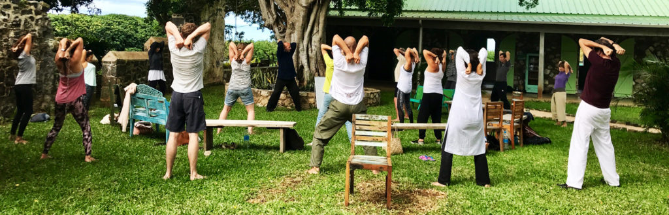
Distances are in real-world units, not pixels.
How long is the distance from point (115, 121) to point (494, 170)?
6.71 meters

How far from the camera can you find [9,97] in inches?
436

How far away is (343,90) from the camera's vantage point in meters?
6.41

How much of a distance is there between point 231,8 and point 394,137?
2031 centimetres

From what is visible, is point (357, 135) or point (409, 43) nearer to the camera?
point (357, 135)

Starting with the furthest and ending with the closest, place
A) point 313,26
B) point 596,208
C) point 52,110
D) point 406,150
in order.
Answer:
point 313,26 → point 52,110 → point 406,150 → point 596,208

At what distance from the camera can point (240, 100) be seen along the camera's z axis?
50.4ft

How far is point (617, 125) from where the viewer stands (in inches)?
528

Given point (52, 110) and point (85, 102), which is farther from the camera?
point (52, 110)

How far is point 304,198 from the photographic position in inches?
222

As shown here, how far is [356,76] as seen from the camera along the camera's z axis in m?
6.47

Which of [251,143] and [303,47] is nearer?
[251,143]

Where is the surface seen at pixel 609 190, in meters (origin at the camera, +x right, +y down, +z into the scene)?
(3.09, 0.93, 6.34)

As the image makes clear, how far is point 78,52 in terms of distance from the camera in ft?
23.3

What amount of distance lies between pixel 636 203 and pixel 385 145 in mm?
2665

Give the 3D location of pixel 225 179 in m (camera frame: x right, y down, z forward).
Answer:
(-1.23, 0.81, 6.39)

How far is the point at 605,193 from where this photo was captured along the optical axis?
20.4 feet

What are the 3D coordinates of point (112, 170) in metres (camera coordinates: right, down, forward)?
(-2.65, 0.76, 6.74)

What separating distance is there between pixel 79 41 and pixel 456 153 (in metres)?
4.77

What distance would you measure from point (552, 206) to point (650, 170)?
10.1 feet

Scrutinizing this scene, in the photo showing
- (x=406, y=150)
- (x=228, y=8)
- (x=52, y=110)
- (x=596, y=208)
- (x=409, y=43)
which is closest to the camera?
(x=596, y=208)

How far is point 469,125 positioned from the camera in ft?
20.2

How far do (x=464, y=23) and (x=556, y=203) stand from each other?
1449 cm
